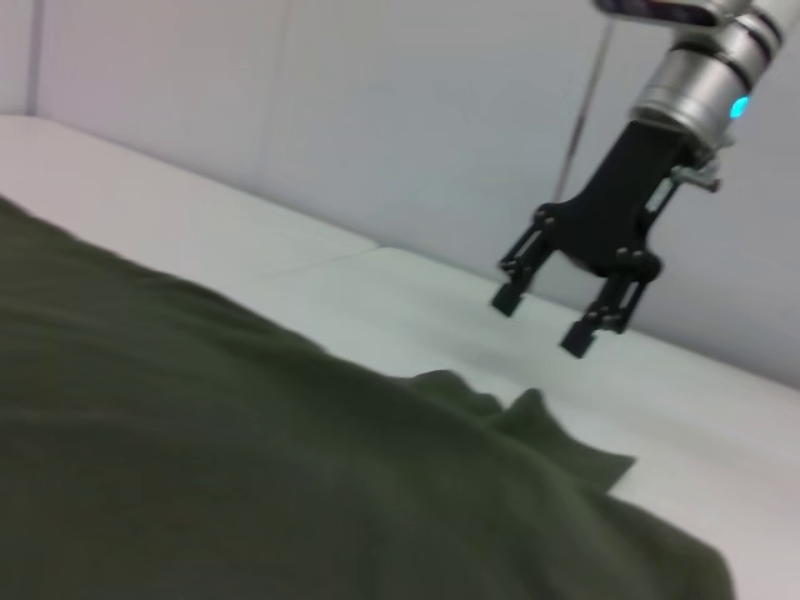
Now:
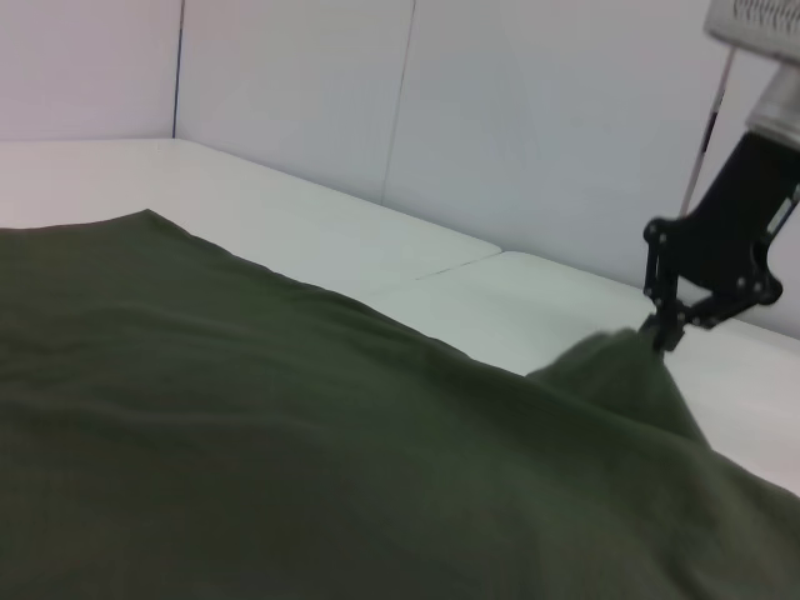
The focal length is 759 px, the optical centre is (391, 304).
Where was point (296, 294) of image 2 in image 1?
[148, 282]
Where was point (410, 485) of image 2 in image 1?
[249, 484]
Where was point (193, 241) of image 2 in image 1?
[34, 222]
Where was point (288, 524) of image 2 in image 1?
[101, 529]
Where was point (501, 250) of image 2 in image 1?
[378, 246]
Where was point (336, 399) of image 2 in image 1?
[178, 393]
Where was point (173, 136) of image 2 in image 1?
[30, 114]
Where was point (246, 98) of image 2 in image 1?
[113, 76]
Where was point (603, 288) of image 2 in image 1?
[474, 285]
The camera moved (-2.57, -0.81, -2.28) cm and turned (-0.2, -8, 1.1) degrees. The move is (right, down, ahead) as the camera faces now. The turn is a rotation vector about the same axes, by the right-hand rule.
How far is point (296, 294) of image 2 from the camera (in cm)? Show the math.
Match in image 1: (148, 282)
Lens distortion: small
Corrected for the turn = (148, 282) rotated by (0.2, 8, -1.1) degrees = (260, 284)
Parallax in x = 260 - 296 = -36 px
Pixels from centre = 260 - 391 = -131 px
Depth = (focal length × move right - pixels from centre × move ahead) / parallax = (759 × (-2.57) - (-131) × (-2.28)) / (-36) = (-1950.63 - 298.68) / (-36) = -2249.31 / (-36) = 62.5 cm
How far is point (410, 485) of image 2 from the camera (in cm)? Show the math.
Match in image 1: (249, 484)
Lens distortion: small
Corrected for the turn = (249, 484) rotated by (0.2, 8, -1.1) degrees = (360, 480)
Parallax in x = 360 - 410 = -50 px
Pixels from centre = 360 - 391 = -31 px
Depth = (focal length × move right - pixels from centre × move ahead) / parallax = (759 × (-2.57) - (-31) × (-2.28)) / (-50) = (-1950.63 - 70.68) / (-50) = -2021.31 / (-50) = 40.4 cm
